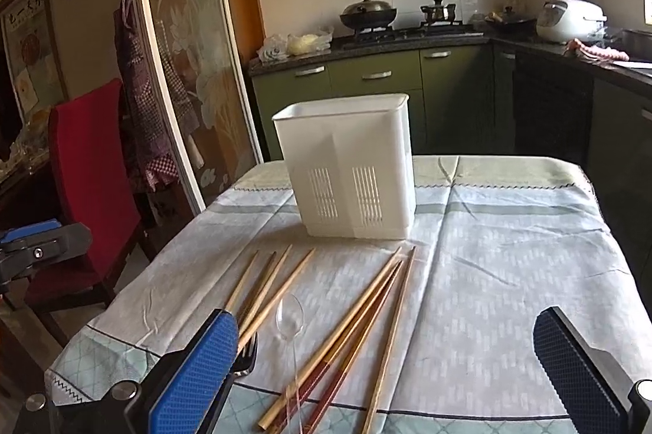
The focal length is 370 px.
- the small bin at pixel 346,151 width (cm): 14.0
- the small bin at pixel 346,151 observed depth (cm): 37.2
